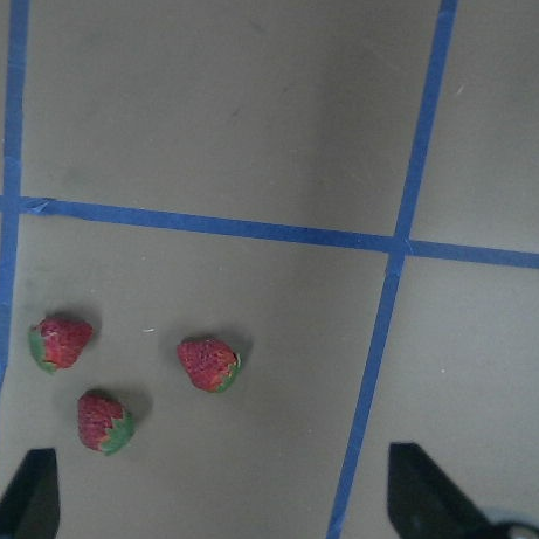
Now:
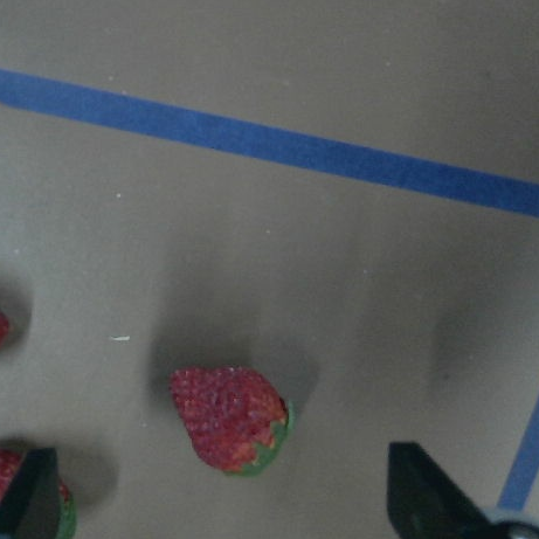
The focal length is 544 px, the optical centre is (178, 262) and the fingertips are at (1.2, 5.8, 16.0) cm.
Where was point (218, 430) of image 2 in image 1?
[203, 370]
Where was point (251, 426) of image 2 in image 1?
[219, 366]
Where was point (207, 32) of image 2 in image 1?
[181, 176]
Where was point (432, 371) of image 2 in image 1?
[312, 332]
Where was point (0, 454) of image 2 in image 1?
[91, 396]
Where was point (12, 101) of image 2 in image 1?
[86, 217]
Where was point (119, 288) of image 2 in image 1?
[147, 304]
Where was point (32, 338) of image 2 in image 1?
[103, 334]
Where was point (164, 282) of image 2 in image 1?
[169, 299]
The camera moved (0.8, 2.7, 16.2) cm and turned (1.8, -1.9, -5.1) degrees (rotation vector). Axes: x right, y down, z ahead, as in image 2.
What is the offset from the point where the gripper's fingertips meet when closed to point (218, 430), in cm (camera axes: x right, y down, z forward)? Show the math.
Match in image 1: (203, 370)
Lens distortion: small
With the camera's turn undone = (203, 370) rotated by (-1.8, 1.9, 5.1) degrees = (211, 391)
Shift in y = 391 - 430 = -39 px
Pixels from centre = 391 - 262 = 129 px
Depth = (focal length * move down - pixels from centre * move ahead) / shift = (544 * 2.7 - 129 * 16.2) / (-39) = (1468.8 - 2089.8) / (-39) = -621 / (-39) = 15.9 cm
Right of the camera = (x - centre x) * depth / focal length = (218 - 178) * 15.9 / 544 = 1.2 cm
Down from the camera = (y - centre y) * depth / focal length = (430 - 262) * 15.9 / 544 = 4.9 cm
From the fingertips = (right, down, depth) - fingertips = (1.2, 4.9, 15.9) - (1.2, 5.8, 16.0) = (0.0, -0.9, -0.1) cm
Between the fingers? yes
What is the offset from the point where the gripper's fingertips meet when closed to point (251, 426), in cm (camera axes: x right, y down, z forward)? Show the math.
Match in image 1: (219, 366)
Lens distortion: small
With the camera's turn undone = (219, 366) rotated by (-1.8, 1.9, 5.1) degrees = (227, 388)
Shift in y = 388 - 426 = -38 px
Pixels from centre = 388 - 262 = 126 px
Depth = (focal length * move down - pixels from centre * move ahead) / shift = (544 * 2.7 - 126 * 16.2) / (-38) = (1468.8 - 2041.2) / (-38) = -572.4 / (-38) = 15.1 cm
Right of the camera = (x - centre x) * depth / focal length = (251 - 178) * 15.1 / 544 = 2.0 cm
Down from the camera = (y - centre y) * depth / focal length = (426 - 262) * 15.1 / 544 = 4.6 cm
From the fingertips = (right, down, depth) - fingertips = (2.0, 4.6, 15.1) - (1.2, 5.8, 16.0) = (0.8, -1.2, -0.9) cm
Between the fingers? maybe
